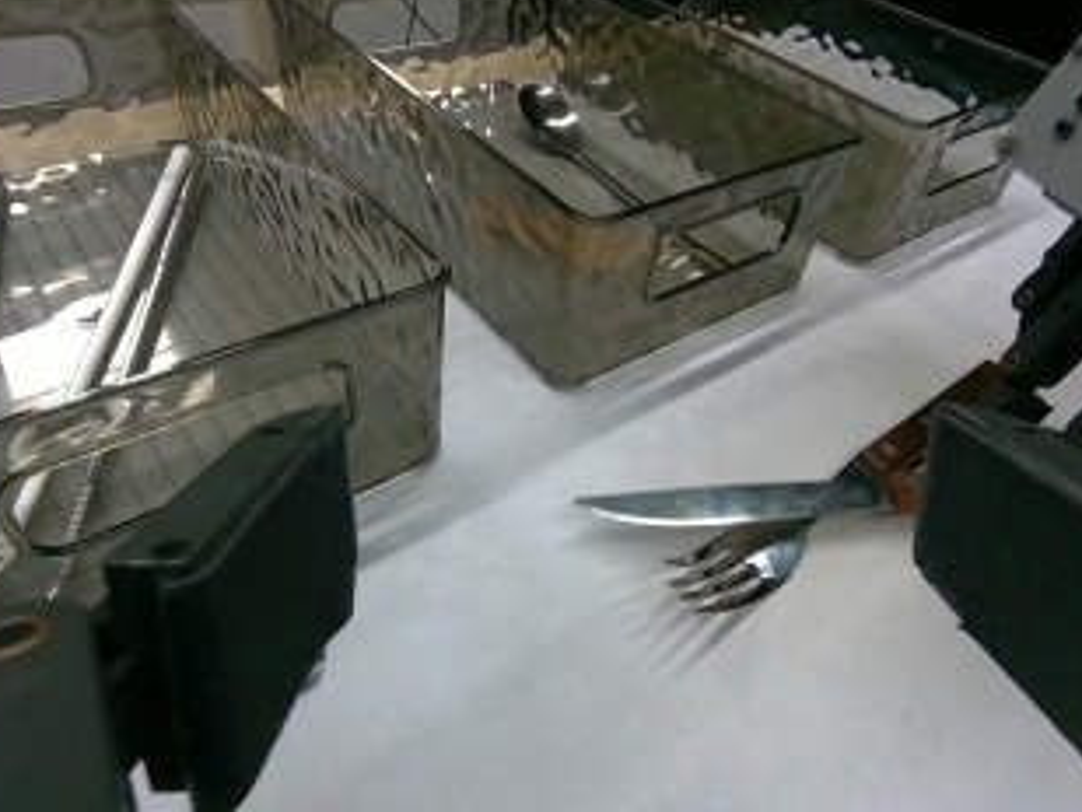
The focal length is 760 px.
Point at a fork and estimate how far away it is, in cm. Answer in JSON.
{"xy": [744, 561], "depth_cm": 24.3}
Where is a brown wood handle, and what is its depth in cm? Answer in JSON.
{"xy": [891, 456], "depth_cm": 27.3}
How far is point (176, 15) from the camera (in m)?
0.324
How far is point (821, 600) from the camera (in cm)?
23.8
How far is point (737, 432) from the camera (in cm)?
28.9
